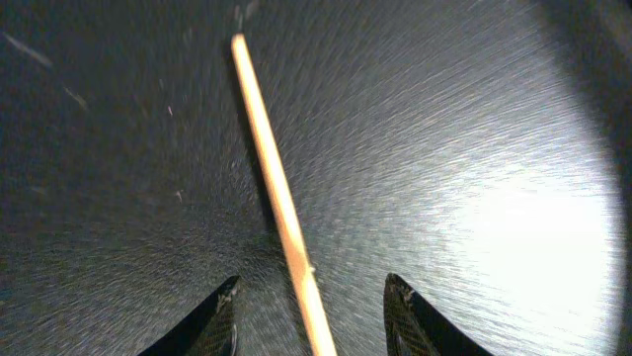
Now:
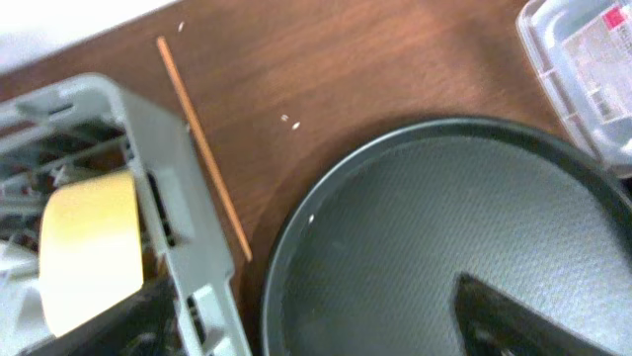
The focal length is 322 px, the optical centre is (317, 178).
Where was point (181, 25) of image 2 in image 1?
out of view
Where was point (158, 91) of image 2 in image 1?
out of view
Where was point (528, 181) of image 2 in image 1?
out of view
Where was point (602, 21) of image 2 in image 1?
out of view
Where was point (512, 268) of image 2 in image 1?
[364, 185]
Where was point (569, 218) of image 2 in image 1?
[470, 47]
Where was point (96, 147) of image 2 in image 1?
out of view
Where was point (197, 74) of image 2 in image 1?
out of view
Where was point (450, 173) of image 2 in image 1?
out of view
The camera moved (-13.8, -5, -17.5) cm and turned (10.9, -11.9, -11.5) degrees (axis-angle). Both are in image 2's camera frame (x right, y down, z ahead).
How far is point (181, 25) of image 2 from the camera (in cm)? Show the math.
In image 1: out of view, so can't triangulate
Depth by eye ≈ 33.5 cm
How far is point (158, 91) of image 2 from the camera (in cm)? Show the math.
In image 1: out of view, so can't triangulate
Depth by eye ≈ 32.7 cm
